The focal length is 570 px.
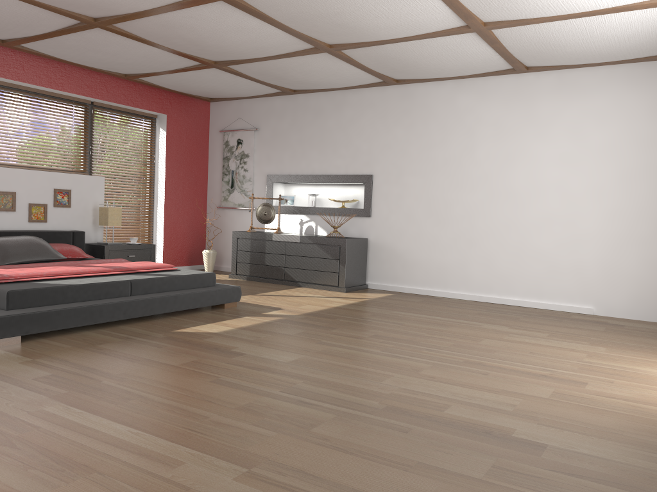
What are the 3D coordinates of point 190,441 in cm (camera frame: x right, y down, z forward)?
(-51, 73, 211)

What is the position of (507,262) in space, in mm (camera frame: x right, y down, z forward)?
(1890, 179, 5996)

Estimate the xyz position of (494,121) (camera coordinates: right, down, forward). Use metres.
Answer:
(1.77, -1.32, 6.04)

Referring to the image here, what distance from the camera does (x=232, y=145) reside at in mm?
7969

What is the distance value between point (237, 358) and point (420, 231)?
144 inches

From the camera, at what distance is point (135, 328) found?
4.04m

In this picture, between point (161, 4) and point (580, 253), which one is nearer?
point (161, 4)

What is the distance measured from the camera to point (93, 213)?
6587 mm

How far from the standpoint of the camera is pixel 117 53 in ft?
17.9

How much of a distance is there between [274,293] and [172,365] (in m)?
3.02

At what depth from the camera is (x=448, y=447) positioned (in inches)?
85.0

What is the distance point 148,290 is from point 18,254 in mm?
1483

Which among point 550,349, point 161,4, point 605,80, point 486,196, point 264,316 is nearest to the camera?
point 550,349

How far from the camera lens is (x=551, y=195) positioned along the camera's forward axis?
18.9 ft

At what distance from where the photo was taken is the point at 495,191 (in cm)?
605

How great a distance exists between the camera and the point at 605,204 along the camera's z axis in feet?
18.0

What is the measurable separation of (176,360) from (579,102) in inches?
180

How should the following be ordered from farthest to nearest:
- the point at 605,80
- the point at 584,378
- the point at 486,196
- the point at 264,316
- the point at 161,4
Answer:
the point at 486,196 > the point at 605,80 > the point at 264,316 > the point at 161,4 > the point at 584,378

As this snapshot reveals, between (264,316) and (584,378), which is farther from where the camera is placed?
(264,316)

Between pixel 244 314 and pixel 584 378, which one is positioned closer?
pixel 584 378

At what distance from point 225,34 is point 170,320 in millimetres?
2391

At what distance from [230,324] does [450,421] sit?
2.27 meters

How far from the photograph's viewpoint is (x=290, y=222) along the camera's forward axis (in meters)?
7.48
